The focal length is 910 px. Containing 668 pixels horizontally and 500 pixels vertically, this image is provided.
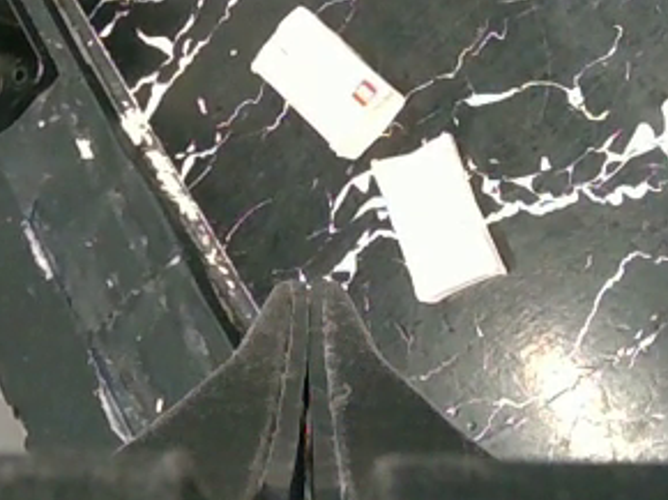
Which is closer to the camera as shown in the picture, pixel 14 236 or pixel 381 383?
pixel 381 383

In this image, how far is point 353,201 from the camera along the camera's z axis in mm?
350

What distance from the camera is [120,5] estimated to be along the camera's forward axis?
404mm

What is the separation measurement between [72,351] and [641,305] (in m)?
0.246

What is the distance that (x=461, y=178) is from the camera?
323 millimetres

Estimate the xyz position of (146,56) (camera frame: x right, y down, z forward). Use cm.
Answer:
(-8.4, -8.6, 39.6)

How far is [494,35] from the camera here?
32.6cm

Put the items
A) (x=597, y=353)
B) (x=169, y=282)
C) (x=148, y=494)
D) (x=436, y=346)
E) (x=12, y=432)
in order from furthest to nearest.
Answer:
(x=12, y=432) > (x=169, y=282) > (x=436, y=346) > (x=597, y=353) > (x=148, y=494)

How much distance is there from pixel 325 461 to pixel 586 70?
26.1 centimetres

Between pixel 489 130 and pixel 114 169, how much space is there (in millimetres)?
176

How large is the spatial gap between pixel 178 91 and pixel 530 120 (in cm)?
15.5

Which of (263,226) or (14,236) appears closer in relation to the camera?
(263,226)

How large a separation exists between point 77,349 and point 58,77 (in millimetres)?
128

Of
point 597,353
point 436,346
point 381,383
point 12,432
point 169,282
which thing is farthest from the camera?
point 12,432

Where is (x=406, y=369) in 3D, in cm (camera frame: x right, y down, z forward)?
(2.6, 4.4, 33.8)

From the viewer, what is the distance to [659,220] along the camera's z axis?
0.299m

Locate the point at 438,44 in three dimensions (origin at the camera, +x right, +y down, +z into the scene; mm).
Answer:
(39, -77, 336)

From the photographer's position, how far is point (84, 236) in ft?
1.353

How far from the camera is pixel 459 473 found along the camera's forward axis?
34 millimetres

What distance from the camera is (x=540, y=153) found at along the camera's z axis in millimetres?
318

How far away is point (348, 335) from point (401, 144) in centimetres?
23.0

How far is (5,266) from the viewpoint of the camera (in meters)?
0.430

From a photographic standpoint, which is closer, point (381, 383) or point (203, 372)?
point (381, 383)
